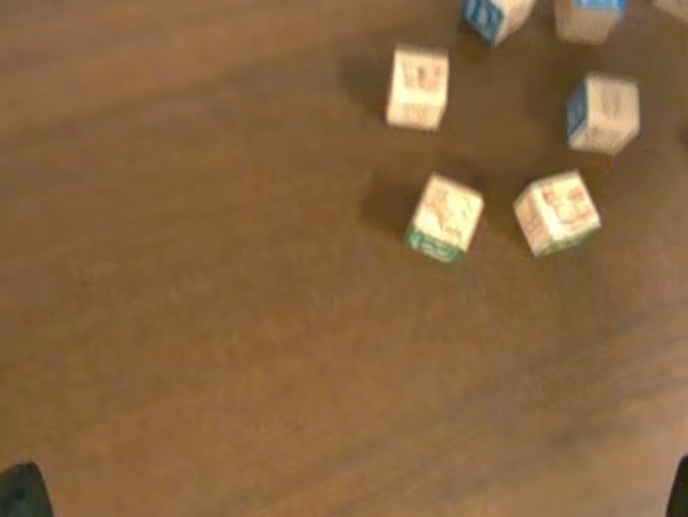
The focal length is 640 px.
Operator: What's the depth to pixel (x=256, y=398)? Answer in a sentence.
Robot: Measured from the camera, pixel (x=256, y=398) is 0.323 m away.
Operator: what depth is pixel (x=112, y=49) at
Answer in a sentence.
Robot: From where the picture was taken, pixel (x=112, y=49) is about 0.382 m away.
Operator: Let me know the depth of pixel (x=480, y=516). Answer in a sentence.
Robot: Pixel (x=480, y=516) sits 0.311 m from the camera.
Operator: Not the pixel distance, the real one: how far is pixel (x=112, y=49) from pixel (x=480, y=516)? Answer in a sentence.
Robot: The straight-line distance between pixel (x=112, y=49) and pixel (x=480, y=516) is 0.333 m.
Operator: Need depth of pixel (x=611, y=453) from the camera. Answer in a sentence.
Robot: Pixel (x=611, y=453) sits 0.324 m from the camera.
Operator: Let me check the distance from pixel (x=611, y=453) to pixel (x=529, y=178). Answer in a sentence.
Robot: The estimated distance from pixel (x=529, y=178) to pixel (x=611, y=453) is 0.159 m.
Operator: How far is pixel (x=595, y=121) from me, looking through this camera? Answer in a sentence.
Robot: The distance between the lens and pixel (x=595, y=121) is 0.352 m.
